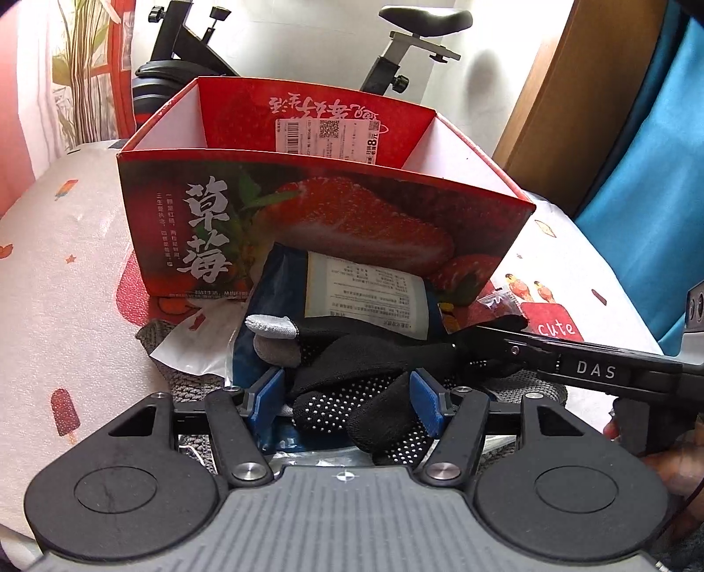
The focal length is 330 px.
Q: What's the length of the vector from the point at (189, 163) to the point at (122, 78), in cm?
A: Roughly 64.2 centimetres.
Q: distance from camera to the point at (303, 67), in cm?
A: Roughly 92.2 centimetres.
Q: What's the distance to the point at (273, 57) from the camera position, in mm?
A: Roughly 875 millimetres.
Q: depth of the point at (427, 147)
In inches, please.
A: Roughly 15.0 inches.
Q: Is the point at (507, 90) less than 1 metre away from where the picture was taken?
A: Yes.
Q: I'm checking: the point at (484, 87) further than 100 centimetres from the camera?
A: No.
